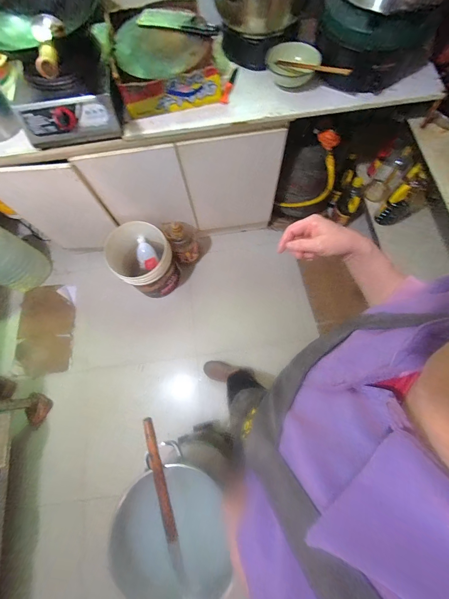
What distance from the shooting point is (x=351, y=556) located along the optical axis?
0.125 metres

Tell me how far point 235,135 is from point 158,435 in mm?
1386

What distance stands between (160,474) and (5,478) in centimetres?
111.4

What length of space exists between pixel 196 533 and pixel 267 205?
133.1cm

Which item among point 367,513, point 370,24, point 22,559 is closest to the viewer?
point 367,513

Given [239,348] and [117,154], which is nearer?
[117,154]

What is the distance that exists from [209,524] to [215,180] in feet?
3.983

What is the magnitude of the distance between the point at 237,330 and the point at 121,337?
634 millimetres

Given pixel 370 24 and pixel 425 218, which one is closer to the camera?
pixel 370 24

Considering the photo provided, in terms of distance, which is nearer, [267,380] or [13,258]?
[267,380]

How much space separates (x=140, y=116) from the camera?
0.869m

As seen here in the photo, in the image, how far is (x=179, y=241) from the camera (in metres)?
1.307

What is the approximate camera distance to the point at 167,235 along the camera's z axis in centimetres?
126.3

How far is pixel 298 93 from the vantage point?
85.3cm

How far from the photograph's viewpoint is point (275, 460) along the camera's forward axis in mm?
240

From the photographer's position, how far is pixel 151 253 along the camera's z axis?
4.435ft

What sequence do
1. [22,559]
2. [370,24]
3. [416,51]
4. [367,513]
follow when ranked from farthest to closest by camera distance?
1. [22,559]
2. [416,51]
3. [370,24]
4. [367,513]

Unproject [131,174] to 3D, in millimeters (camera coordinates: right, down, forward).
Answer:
(-373, -502, 1049)

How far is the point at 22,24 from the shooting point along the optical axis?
2.510 ft

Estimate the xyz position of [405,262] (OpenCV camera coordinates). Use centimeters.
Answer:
(92.3, -19.0, 133.4)

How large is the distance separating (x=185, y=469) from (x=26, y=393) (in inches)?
47.68

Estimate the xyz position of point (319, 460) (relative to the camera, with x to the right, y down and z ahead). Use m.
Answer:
(0.069, 0.117, 0.190)

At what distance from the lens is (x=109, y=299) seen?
1459 mm
